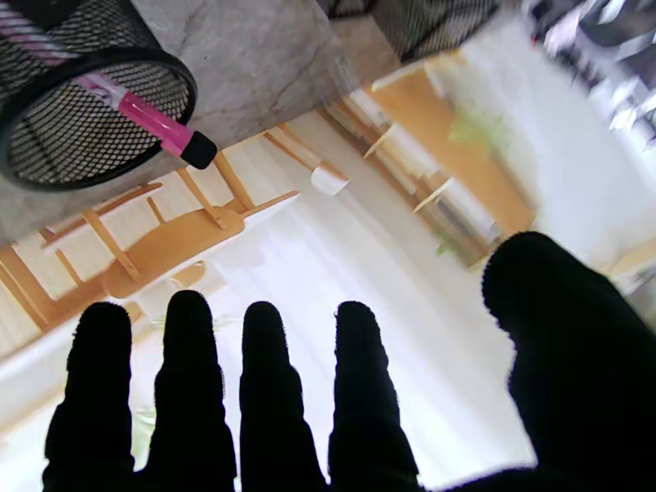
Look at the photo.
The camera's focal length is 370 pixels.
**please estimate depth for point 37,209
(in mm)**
346 millimeters

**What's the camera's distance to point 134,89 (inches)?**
6.5 inches

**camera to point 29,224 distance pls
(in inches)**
14.2 inches

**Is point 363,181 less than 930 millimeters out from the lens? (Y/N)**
Y

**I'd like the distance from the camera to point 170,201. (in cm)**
44.7 centimeters

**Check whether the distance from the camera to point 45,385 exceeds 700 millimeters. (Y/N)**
N

